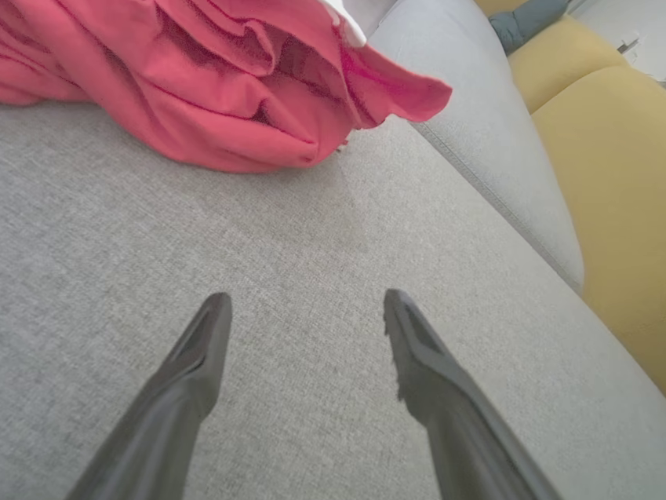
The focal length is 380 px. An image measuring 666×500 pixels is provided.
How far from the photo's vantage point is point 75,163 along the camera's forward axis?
0.140m

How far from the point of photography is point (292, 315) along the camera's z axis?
0.167m

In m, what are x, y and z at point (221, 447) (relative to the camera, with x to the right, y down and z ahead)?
(-0.038, 0.068, 0.126)

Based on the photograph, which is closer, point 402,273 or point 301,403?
point 301,403

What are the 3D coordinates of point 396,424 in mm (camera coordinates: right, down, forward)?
(29, 80, 175)

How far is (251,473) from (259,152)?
0.427ft

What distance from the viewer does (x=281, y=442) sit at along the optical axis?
13.9cm

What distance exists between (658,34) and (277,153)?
241.1cm

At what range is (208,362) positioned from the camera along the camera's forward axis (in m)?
0.080

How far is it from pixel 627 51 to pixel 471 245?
228.8 centimetres

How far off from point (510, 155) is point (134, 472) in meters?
0.750

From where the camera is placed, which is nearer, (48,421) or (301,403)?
(48,421)

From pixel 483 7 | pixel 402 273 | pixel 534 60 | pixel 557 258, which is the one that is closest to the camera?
pixel 402 273

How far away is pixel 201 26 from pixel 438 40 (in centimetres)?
83.5

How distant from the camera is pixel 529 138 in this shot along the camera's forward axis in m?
0.926

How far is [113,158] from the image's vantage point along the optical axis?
0.494 ft

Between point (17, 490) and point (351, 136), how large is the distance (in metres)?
0.263

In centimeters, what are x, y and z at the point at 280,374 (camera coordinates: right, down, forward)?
(-2.1, 5.0, 15.1)

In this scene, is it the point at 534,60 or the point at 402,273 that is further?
the point at 534,60

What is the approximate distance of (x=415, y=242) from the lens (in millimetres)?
260

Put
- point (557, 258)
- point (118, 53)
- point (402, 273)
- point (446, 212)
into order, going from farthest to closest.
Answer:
point (557, 258)
point (446, 212)
point (402, 273)
point (118, 53)

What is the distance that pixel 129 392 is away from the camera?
11.7 centimetres

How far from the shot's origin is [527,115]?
1.152 m
